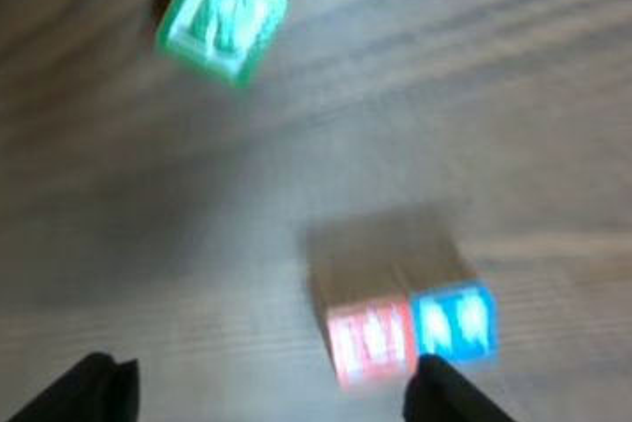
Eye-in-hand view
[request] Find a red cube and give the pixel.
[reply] (370,341)
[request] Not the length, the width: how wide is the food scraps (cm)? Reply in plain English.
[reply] The camera can't see the food scraps from here.
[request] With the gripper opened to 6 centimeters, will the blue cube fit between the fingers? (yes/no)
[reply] Yes
